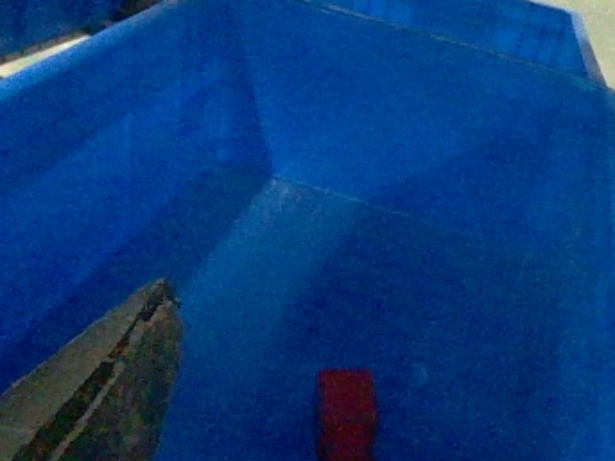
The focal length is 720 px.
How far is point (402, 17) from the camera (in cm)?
100.9
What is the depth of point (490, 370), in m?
0.488
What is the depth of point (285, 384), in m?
0.443
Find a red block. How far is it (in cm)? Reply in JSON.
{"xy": [348, 404], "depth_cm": 39.5}
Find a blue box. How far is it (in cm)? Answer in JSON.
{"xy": [355, 192], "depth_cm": 62.6}
